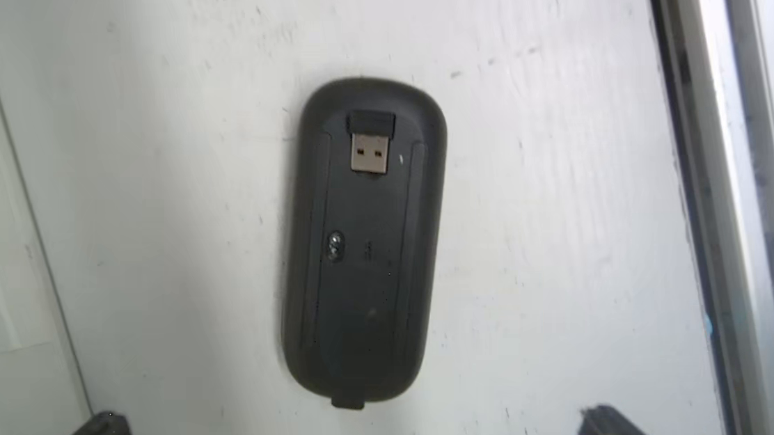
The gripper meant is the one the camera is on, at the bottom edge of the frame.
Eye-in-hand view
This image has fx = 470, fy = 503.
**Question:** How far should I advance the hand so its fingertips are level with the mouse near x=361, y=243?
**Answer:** about 7.2 cm

